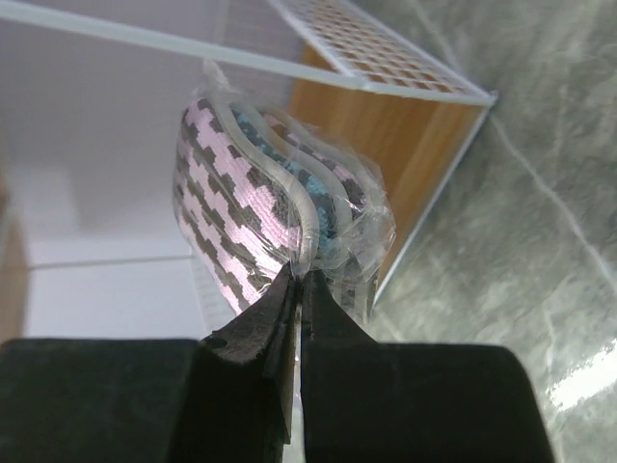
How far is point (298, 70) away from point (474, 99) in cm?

8.7

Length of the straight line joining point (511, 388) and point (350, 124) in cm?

24.8

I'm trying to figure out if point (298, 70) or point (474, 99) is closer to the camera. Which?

point (298, 70)

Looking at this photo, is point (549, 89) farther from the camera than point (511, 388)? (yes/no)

Yes.

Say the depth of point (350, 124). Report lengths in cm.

26.4

